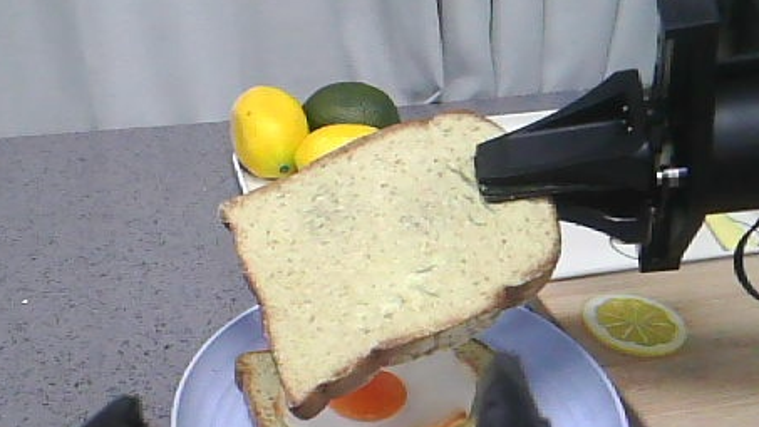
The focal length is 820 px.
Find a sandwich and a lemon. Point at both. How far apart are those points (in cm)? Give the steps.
Sandwich: pixel (376, 257), depth ≈ 35.6 cm
Lemon: pixel (640, 327), depth ≈ 49.2 cm
Gap across the image ≈ 17.0 cm
Depth gap = 49.2 − 35.6 = 13.6 cm
Total distance = √(gap across the image² + depth gap²) = √(17.0² + 13.6²) = 21.8 cm
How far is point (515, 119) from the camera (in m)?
0.785
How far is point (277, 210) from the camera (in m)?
0.373
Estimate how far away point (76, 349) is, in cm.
49.7
